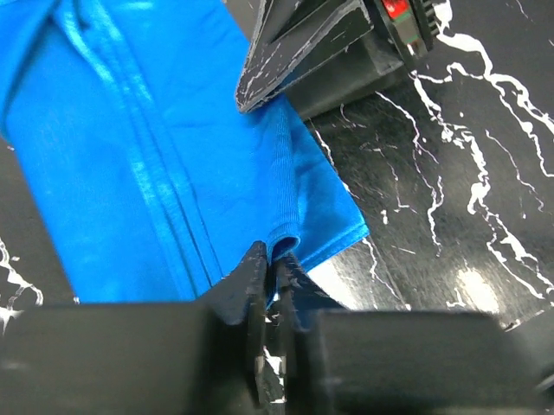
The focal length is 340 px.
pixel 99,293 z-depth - 0.19 metres
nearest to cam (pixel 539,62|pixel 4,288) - Pixel 4,288
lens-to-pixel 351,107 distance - 0.22 metres
